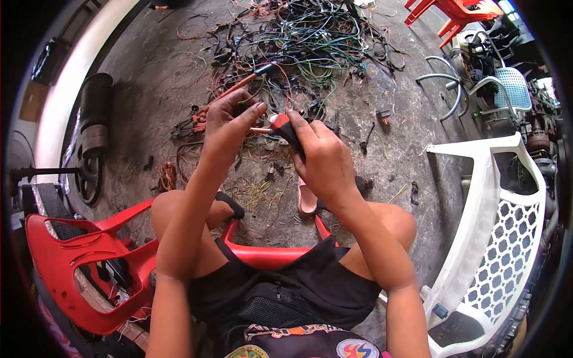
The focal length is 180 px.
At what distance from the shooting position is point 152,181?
2.504 ft

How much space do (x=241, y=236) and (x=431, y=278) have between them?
147.4cm

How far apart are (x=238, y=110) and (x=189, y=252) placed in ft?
0.768

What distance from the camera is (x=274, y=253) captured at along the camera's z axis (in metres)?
0.414

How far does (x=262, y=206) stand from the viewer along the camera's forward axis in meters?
0.818

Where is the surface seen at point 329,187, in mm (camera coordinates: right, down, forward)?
(51, 8, 237)

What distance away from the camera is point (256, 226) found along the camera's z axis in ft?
2.680

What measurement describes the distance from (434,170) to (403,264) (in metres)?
1.036

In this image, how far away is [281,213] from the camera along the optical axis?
82.7cm

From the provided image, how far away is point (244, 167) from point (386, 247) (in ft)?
2.259

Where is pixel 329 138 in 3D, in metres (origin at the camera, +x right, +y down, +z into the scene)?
(0.050, -0.056, 0.230)

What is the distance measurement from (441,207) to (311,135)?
49.84 inches

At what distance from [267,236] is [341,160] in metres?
0.678

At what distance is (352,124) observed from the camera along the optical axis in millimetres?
845

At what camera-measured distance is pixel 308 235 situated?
0.846 meters

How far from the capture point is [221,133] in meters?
0.206

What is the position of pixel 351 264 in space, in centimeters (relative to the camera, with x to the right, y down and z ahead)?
(12.1, 16.6, 32.6)

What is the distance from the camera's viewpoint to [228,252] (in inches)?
15.69
